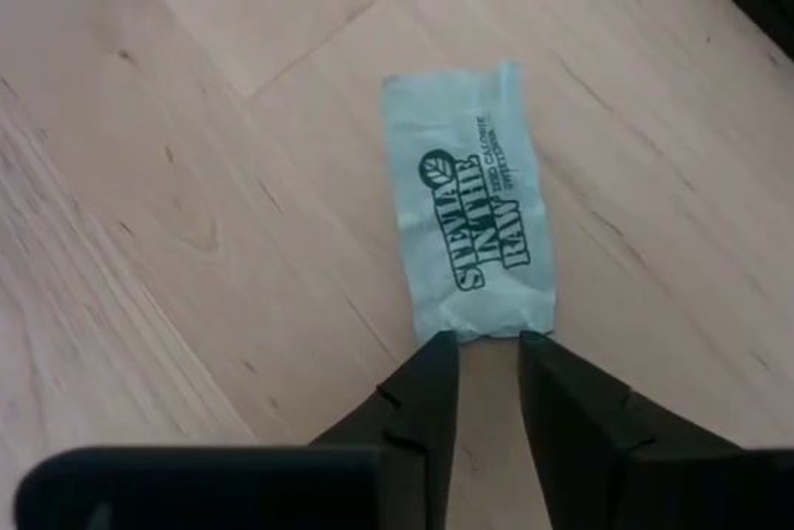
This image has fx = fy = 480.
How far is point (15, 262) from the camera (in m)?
0.11
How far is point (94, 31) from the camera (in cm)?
11.8
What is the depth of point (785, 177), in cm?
10.7
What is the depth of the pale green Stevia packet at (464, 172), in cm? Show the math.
Actual size ≈ 6.2 cm
Endpoints: (450, 73), (488, 335)
Apparent size = √((488 − 450)² + (335 − 73)²) = 265 px
Depth = focal length × actual size / apparent size = 480 × 6.2 / 265 = 11.2 cm
